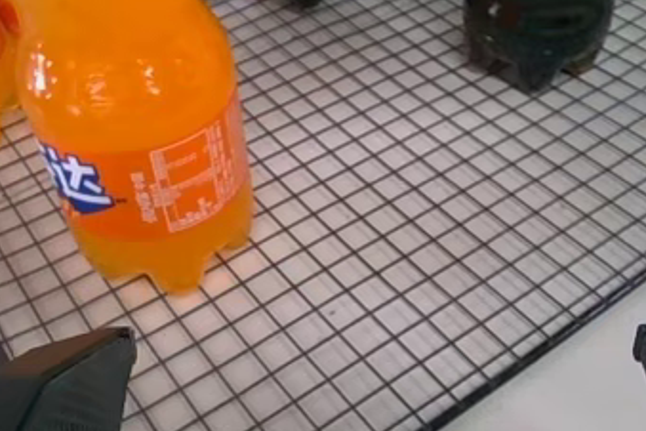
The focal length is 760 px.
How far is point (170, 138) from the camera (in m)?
0.212
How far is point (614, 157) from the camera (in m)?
0.293
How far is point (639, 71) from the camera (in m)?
0.328
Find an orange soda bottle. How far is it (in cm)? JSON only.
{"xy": [115, 81], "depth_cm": 19.7}
